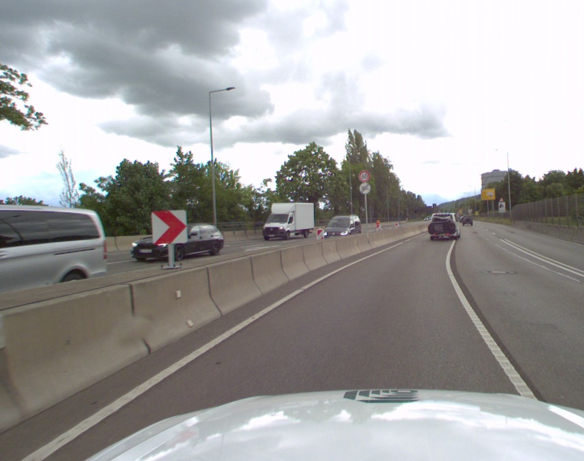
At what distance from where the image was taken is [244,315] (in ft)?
24.9

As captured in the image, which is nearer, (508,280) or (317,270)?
(508,280)

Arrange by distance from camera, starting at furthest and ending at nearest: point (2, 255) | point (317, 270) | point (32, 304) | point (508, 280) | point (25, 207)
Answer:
point (317, 270) > point (508, 280) > point (25, 207) > point (2, 255) > point (32, 304)

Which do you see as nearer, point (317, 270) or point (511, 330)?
point (511, 330)

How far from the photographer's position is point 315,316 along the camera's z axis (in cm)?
724

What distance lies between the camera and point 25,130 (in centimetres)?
2331

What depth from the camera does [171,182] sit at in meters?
40.3

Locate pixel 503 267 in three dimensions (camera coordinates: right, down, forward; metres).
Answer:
(6.66, 1.14, 13.29)

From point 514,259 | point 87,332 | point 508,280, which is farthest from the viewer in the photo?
point 514,259

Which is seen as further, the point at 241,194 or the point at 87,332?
the point at 241,194

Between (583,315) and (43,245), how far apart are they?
8801 mm

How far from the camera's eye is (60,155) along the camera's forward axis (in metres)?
31.0

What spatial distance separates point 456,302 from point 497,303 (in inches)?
28.5

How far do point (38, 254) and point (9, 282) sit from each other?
641mm

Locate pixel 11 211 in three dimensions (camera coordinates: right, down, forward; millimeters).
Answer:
(-4263, -314, 8069)

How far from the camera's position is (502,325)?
615 cm

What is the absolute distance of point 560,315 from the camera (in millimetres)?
6579

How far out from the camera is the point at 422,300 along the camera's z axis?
8.31m

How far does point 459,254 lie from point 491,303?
10.8 meters

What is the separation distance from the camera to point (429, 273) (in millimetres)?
12287

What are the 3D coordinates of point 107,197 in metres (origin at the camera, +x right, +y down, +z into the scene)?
(-13.21, -2.52, 37.02)

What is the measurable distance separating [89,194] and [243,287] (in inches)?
1268

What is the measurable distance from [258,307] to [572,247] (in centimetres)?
1879
